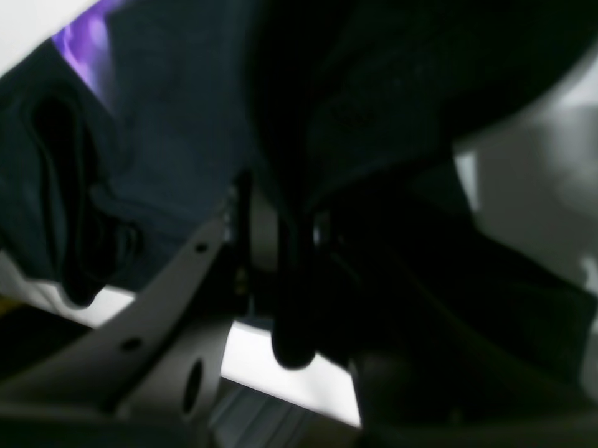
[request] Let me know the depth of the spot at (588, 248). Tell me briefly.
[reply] In this image, the depth of the spot at (588, 248) is roughly 5.5 inches.
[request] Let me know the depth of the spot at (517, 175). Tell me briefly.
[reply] In this image, the depth of the spot at (517, 175) is roughly 5.4 inches.
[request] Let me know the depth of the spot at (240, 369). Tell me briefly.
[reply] In this image, the depth of the spot at (240, 369) is roughly 10.4 inches.
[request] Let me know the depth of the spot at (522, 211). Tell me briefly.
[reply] In this image, the depth of the spot at (522, 211) is roughly 5.7 inches.
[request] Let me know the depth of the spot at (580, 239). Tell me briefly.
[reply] In this image, the depth of the spot at (580, 239) is roughly 5.5 inches.
